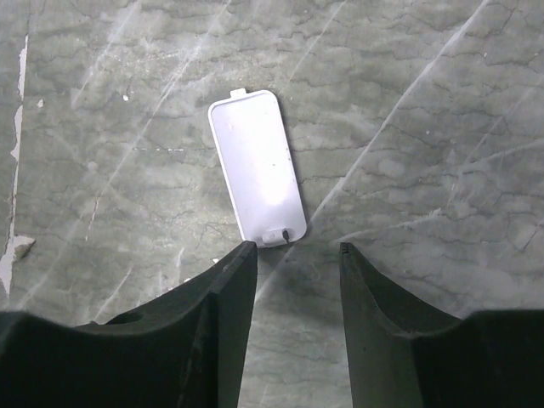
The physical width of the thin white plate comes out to 3 centimeters.
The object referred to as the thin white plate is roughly 6 centimeters long.
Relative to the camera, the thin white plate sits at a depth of 14 centimeters.
